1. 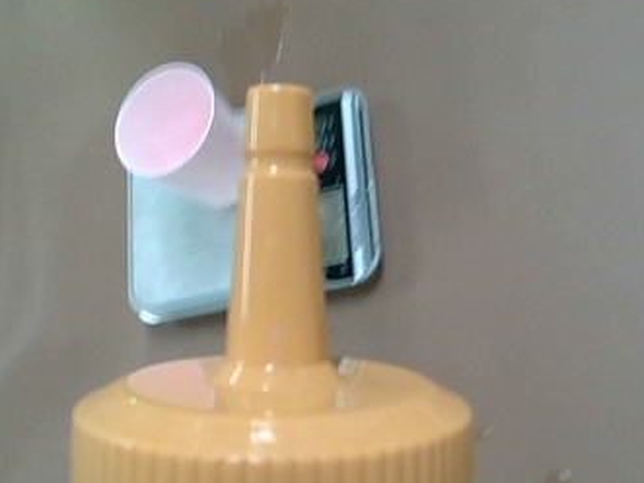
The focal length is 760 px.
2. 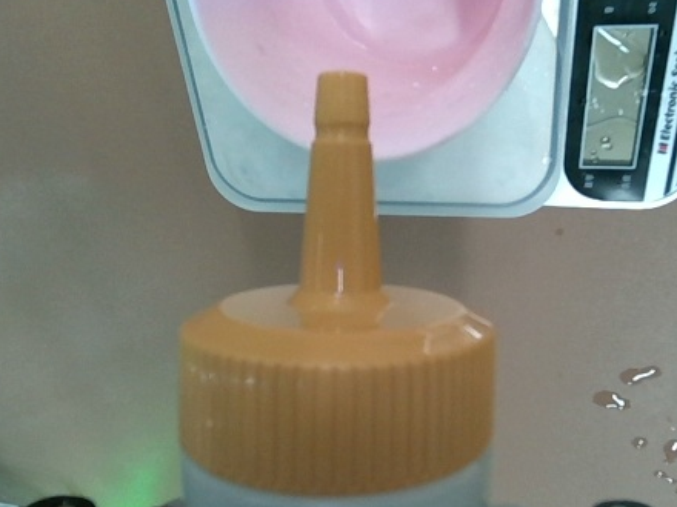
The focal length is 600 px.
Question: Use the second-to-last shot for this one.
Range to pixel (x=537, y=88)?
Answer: The camera is 53 cm from pixel (x=537, y=88).

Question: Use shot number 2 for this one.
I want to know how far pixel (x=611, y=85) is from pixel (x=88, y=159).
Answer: That's roughly 26 cm.

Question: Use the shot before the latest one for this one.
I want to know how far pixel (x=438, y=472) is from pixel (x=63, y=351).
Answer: Around 60 cm, point to point.

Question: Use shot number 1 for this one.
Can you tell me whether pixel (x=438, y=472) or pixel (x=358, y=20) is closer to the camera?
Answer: Pixel (x=438, y=472) is nearer.

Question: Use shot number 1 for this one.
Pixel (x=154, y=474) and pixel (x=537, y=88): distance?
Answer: 49 cm

